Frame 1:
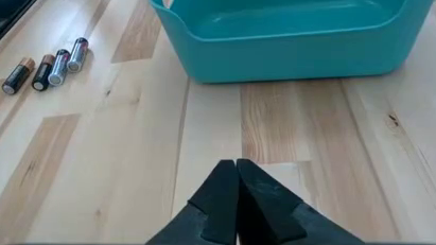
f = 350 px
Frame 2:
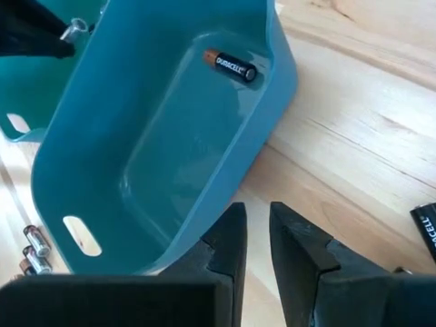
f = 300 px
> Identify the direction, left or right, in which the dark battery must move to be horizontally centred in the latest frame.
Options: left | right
left
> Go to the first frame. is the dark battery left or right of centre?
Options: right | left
left
